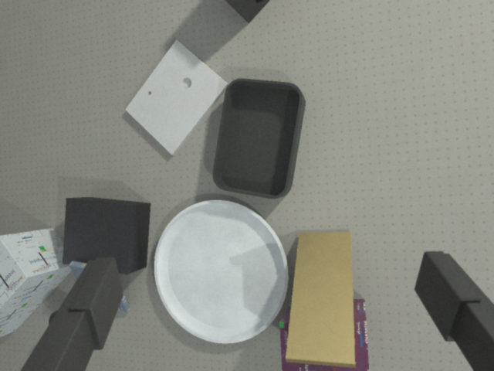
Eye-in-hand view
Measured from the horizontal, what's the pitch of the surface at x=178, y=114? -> 0°
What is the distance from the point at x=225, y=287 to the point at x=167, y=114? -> 27.0 cm
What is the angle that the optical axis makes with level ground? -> 73°
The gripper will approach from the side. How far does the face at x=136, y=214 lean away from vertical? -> 0°
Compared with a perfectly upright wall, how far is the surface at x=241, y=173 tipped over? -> 90°
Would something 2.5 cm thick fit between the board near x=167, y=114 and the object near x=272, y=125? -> no
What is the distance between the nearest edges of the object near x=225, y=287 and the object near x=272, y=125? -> 1.5 cm
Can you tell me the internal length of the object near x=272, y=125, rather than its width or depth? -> 14.7 cm
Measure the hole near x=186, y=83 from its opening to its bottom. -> 0.5 cm
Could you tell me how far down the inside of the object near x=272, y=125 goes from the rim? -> 2.7 cm
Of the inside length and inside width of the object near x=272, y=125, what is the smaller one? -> 10.1 cm
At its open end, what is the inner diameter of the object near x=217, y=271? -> 19.6 cm
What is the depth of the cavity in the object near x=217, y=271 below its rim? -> 1.1 cm
